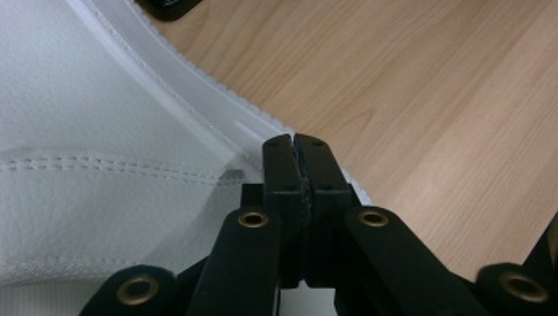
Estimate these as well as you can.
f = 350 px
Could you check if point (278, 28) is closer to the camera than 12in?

Yes.

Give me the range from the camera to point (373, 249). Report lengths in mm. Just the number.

69

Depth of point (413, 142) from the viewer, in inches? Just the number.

8.5

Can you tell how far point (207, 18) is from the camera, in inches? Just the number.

8.6

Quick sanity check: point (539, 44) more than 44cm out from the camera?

No.

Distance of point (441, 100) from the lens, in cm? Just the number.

22.7

